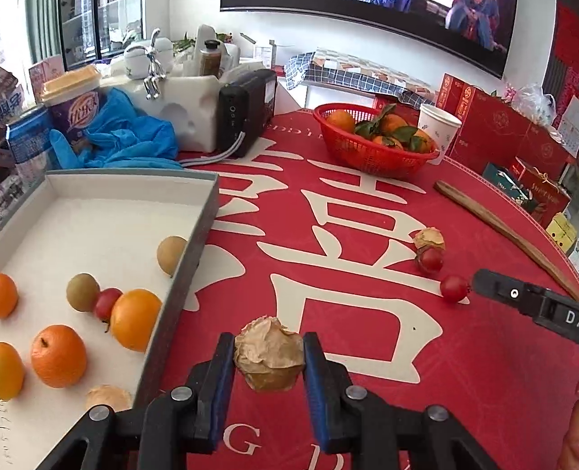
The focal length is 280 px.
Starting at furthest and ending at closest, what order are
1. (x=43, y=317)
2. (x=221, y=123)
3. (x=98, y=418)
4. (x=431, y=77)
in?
1. (x=431, y=77)
2. (x=221, y=123)
3. (x=43, y=317)
4. (x=98, y=418)

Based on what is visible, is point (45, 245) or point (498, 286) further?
point (45, 245)

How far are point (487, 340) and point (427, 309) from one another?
6.5 centimetres

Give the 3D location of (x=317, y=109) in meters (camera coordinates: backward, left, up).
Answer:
(-0.344, -0.040, 0.170)

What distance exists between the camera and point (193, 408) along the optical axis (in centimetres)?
6.5

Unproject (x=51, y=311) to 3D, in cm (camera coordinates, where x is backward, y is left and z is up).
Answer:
(-13.9, 17.2, -4.9)

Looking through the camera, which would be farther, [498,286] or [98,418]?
[498,286]

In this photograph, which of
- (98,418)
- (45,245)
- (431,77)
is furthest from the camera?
(431,77)

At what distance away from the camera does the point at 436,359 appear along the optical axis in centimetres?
15.9

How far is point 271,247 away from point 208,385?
0.146 metres

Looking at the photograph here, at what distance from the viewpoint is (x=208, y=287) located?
181mm

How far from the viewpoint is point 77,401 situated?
0.103 metres

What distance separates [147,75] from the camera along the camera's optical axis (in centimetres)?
25.0

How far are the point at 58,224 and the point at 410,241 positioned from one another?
0.342 m

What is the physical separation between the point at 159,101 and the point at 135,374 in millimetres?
283

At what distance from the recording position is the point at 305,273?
0.201 meters

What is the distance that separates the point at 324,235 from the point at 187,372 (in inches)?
6.02

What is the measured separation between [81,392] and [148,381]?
57mm

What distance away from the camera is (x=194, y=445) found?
5.4 centimetres

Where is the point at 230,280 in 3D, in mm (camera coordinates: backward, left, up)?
(-188, 41, -32)

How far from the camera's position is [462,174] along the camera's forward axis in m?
0.401

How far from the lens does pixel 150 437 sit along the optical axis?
0.048 m

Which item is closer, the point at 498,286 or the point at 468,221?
the point at 498,286
